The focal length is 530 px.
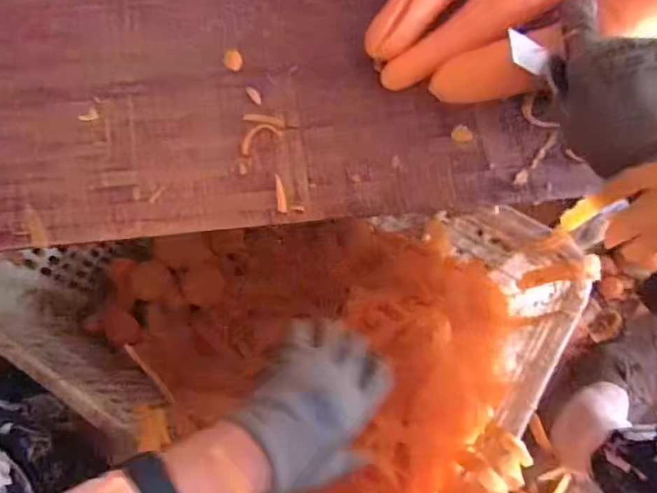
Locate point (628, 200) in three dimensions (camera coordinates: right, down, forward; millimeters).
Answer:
(191, -29, 367)

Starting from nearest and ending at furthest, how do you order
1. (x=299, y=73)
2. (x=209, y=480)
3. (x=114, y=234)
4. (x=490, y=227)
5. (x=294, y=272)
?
1. (x=209, y=480)
2. (x=114, y=234)
3. (x=299, y=73)
4. (x=490, y=227)
5. (x=294, y=272)

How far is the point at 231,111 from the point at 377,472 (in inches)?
13.62

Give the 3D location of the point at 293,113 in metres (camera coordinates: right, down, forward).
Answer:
(-0.032, -0.111, 0.446)

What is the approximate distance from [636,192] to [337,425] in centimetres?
25.5

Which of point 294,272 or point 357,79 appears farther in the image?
point 294,272

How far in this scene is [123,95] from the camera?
0.44 metres

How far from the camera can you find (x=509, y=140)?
0.45 metres

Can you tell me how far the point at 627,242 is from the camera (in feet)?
1.22

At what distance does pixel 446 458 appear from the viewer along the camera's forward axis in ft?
1.59

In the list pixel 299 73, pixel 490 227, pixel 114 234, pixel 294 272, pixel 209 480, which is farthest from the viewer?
pixel 294 272

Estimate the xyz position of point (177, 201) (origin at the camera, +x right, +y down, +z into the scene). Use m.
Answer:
(-0.122, -0.036, 0.417)

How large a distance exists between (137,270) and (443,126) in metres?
0.47

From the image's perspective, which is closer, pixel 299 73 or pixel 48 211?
pixel 48 211

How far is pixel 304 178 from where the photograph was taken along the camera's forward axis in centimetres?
43.0

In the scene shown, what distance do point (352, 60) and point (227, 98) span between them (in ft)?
0.36

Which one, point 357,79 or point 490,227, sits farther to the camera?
point 490,227

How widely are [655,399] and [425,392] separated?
0.40 meters

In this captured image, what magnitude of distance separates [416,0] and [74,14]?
29.4cm

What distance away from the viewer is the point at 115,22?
0.46 m

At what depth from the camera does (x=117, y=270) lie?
72.5cm

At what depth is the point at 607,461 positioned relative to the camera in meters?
0.56

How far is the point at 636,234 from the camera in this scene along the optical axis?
36.5cm
